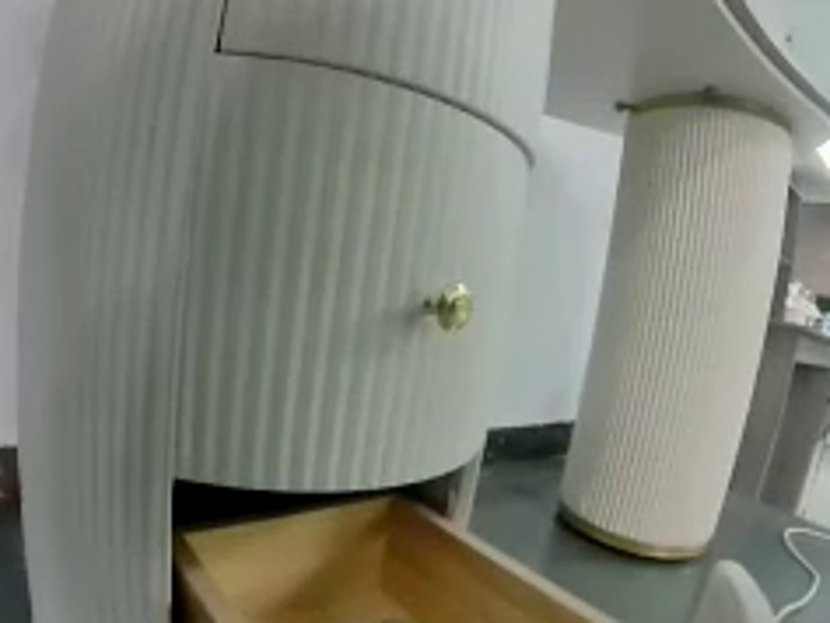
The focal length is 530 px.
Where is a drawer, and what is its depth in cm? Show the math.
Pixel: (348, 201)
Opposite edges: (324, 487), (373, 80)
Size in the image = sqrt((373 - 324)**2 + (487 - 80)**2) = 410 px
Physical size ~ 21.5 cm
Distance from the camera = focal length * physical size / size in the image = 530 * 21.5 / 410 = 27.8 cm
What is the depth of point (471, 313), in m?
0.287
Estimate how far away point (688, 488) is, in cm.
73.7
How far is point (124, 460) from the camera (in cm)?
27.8
